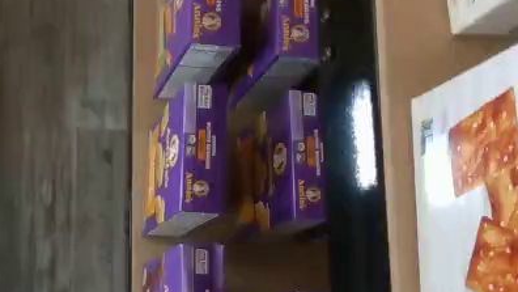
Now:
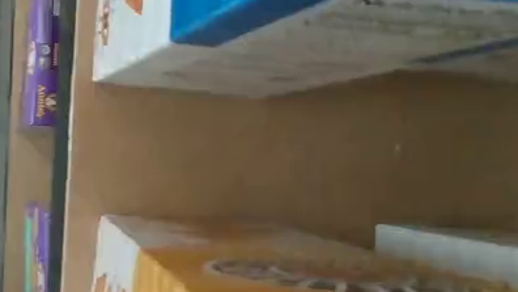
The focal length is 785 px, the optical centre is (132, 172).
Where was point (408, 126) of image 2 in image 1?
out of view
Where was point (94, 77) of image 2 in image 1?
out of view
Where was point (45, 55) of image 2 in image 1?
out of view
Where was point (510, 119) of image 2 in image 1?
out of view
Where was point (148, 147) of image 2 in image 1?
out of view
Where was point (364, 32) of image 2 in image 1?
out of view
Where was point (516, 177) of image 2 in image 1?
out of view
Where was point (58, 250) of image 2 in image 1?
out of view
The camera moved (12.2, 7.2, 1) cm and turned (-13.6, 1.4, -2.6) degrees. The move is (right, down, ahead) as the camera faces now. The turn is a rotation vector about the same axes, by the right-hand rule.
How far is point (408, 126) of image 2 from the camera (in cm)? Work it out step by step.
Match in image 1: out of view, so can't triangulate
Depth by eye ≈ 35.2 cm
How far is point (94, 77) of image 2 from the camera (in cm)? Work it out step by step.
Match in image 1: out of view, so can't triangulate
Depth by eye ≈ 32.3 cm
